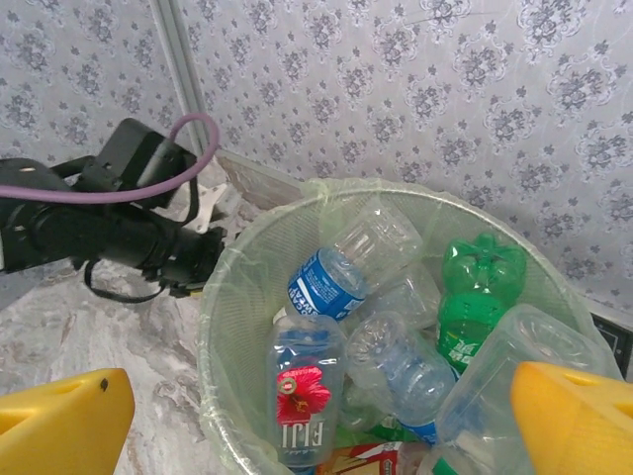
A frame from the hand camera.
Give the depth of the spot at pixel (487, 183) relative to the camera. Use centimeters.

I'd say 58.4cm.

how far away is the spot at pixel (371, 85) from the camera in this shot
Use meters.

Close to 0.584m.

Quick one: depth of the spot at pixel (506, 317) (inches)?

Its depth is about 9.1in.

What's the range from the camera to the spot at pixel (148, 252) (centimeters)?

Depth: 34.6cm.

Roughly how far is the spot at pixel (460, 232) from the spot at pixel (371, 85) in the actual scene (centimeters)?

~33.5cm

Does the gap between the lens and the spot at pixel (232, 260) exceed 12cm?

yes

